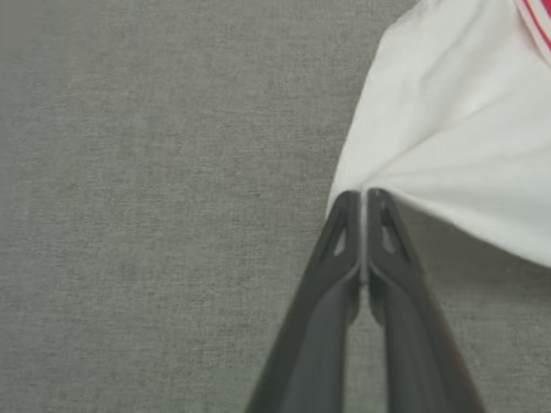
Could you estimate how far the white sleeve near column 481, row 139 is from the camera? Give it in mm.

Approx. 129mm

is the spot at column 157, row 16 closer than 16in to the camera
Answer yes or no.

Yes

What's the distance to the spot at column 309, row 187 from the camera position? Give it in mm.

Approx. 181mm

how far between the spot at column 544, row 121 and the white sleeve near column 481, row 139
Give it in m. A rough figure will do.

Approx. 0.03m

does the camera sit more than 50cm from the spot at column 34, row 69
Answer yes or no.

No

